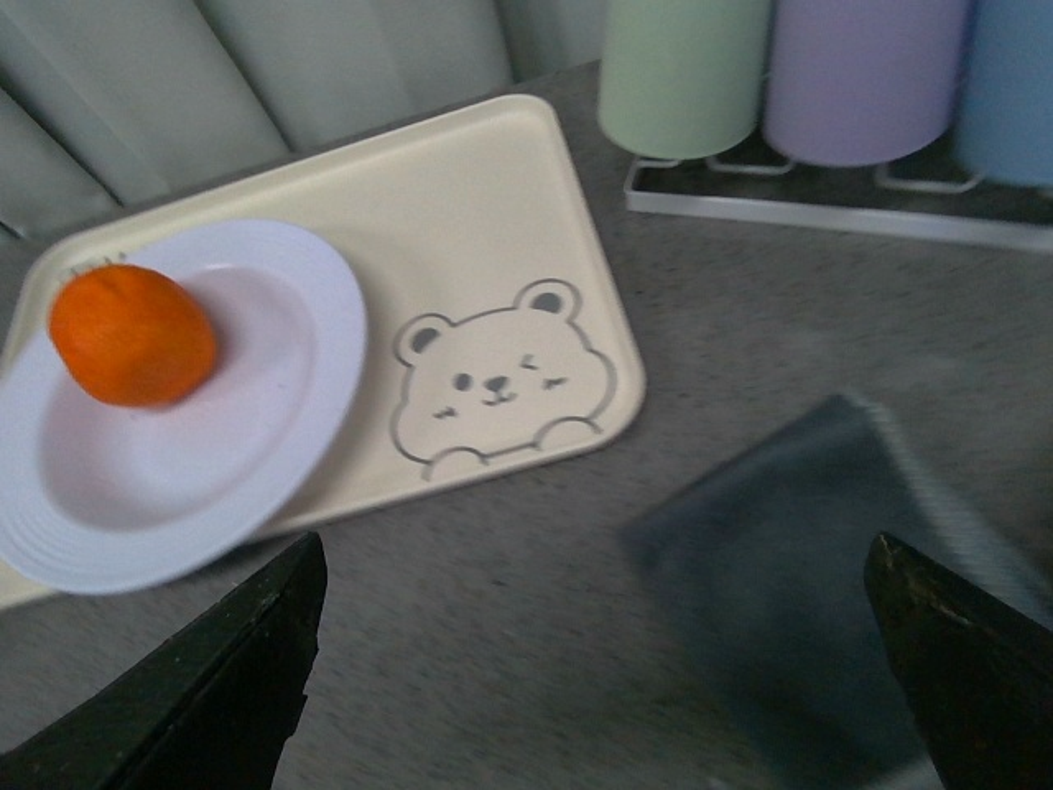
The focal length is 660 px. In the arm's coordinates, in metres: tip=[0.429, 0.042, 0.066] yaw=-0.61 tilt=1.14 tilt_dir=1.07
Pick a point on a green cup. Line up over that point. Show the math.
Green cup: pixel (681, 74)
Going straight down, the gripper lands at: (656, 727)
Offset right in the picture ≈ 0.042 m
Offset up in the picture ≈ 0.243 m
Picture right, in the arm's axes = (cos(yaw), sin(yaw)) = (cos(-0.61), sin(-0.61)) = (0.820, -0.573)
Picture up, in the arm's axes = (-sin(yaw), cos(yaw)) = (0.573, 0.820)
Move = offset right × picture right + offset up × picture up = 0.042 × (0.820, -0.573) + 0.243 × (0.573, 0.820) = (0.174, 0.175) m
New position = tip + move = (0.429, 0.042) + (0.174, 0.175) = (0.603, 0.217) m
Distance to move = √(0.174² + 0.175²) = 0.247 m
Lined up to begin with (within 0.02 m)? 0.247 ≥ 0.02, so no
